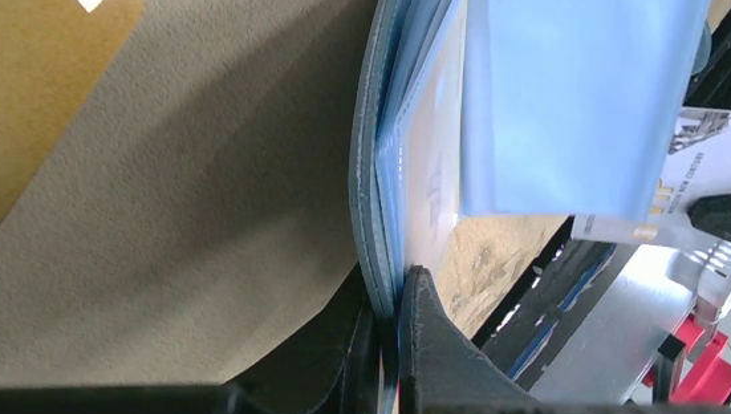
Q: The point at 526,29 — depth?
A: Approx. 14.3 centimeters
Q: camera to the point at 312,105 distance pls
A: Approx. 14.0 centimeters
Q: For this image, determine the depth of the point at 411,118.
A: Approx. 12.5 centimeters
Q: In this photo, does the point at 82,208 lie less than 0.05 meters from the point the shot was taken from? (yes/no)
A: No
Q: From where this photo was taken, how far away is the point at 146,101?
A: Approx. 11.3 centimeters
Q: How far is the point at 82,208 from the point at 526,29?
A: Approx. 11.0 centimeters
